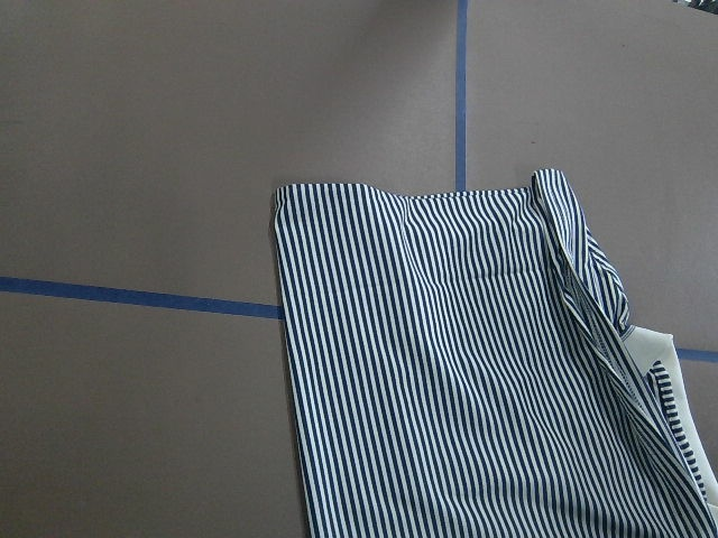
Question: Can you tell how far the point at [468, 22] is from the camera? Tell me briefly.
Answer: From the lens, the point at [468, 22] is about 0.505m away.

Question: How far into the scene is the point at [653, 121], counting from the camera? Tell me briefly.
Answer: From the viewpoint of this photo, the point at [653, 121] is 0.535m away.

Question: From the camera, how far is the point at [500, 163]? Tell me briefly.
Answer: From where the picture was taken, the point at [500, 163] is about 0.477m away.

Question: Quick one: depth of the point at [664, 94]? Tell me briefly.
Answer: From where the picture was taken, the point at [664, 94] is about 0.548m away.

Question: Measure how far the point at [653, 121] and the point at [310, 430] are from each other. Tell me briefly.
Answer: The estimated distance from the point at [310, 430] to the point at [653, 121] is 0.460m.

